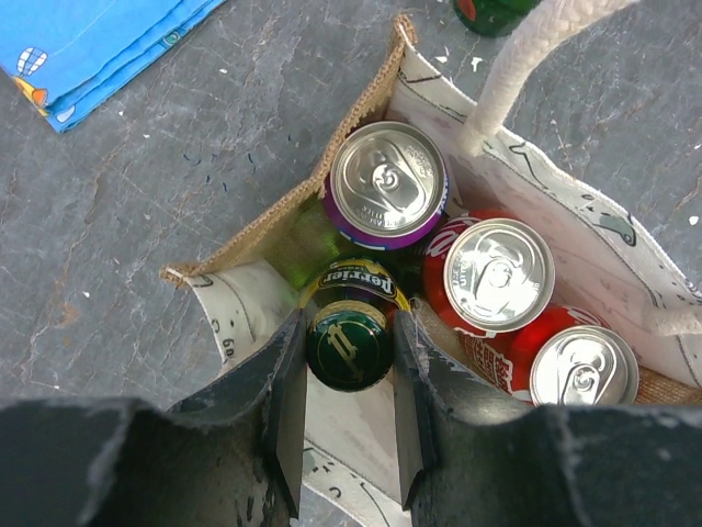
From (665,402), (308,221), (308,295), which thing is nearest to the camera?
(308,295)

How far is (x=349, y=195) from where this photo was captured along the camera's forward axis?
19.8cm

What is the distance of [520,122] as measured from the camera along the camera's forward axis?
0.313m

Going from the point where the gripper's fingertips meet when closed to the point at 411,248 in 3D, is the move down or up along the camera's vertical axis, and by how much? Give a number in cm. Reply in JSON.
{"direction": "up", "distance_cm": 2.6}

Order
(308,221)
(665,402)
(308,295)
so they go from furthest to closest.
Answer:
(308,221) → (665,402) → (308,295)

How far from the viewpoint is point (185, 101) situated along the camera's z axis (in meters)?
0.306

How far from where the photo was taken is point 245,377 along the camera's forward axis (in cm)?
8.9

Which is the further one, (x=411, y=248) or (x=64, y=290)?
(x=64, y=290)

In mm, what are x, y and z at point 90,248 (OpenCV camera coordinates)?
(-194, -10, 309)

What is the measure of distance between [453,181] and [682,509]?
0.809 ft

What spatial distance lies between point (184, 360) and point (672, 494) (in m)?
0.325

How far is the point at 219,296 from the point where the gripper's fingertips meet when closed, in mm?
56

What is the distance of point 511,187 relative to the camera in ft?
0.653

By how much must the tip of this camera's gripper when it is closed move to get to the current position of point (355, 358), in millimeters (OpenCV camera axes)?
(2, 10, -20)

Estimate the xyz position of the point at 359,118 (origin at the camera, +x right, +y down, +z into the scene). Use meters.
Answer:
(0.001, -0.060, 0.178)

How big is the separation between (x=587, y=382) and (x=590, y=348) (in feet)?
0.054

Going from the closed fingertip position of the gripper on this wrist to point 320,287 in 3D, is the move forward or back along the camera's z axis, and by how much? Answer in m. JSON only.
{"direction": "forward", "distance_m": 0.025}

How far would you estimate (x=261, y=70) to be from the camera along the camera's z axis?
306mm

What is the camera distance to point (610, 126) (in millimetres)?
315

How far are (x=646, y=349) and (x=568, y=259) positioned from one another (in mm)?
57

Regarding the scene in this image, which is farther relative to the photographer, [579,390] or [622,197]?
[622,197]

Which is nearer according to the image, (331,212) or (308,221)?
(331,212)

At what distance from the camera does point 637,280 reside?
18.6cm

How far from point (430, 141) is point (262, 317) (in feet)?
0.367

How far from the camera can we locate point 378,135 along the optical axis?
7.73 inches

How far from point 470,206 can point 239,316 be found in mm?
164

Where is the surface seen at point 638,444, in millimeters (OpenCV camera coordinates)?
(22, 14, 33)
